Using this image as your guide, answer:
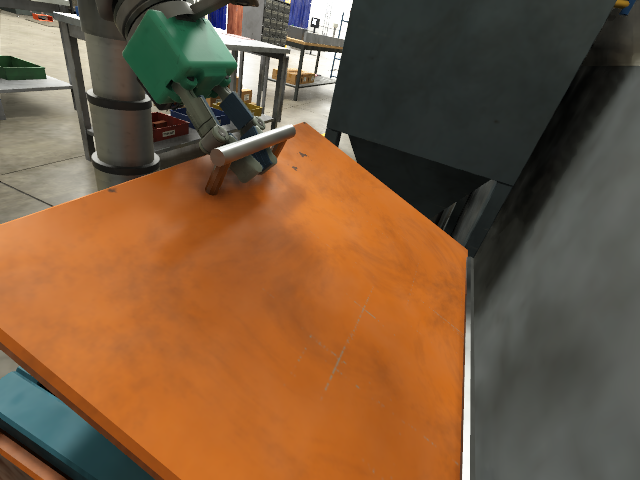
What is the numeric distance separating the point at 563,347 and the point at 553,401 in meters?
0.097

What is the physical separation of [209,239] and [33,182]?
2466 millimetres

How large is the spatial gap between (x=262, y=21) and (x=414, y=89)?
3.105 metres

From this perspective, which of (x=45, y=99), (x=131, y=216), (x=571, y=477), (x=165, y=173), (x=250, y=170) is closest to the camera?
(x=131, y=216)

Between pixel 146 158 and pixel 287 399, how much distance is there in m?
0.752

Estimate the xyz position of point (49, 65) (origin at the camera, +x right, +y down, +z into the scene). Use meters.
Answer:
(-3.609, -2.328, 4.425)

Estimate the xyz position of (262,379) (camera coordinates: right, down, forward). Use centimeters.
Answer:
(-3.4, 8.3, 19.7)

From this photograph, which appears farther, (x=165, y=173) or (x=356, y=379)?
(x=165, y=173)

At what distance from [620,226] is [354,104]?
2.406ft

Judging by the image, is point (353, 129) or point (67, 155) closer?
point (353, 129)

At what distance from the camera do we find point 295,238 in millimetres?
304

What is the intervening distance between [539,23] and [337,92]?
1.744 feet

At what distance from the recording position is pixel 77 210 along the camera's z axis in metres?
0.209

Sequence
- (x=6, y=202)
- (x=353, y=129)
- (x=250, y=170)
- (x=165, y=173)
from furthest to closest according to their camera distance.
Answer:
(x=6, y=202) > (x=353, y=129) > (x=250, y=170) > (x=165, y=173)

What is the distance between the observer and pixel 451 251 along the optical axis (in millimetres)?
464

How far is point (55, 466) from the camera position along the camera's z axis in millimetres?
216

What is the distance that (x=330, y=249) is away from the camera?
0.320 metres

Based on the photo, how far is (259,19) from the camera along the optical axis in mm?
3353

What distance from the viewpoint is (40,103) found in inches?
125.13

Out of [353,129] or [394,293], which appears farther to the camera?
[353,129]

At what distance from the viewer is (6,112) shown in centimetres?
283.6

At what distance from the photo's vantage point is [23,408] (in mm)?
221

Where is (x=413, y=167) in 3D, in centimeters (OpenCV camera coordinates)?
(34.1, -26.4, 120.8)
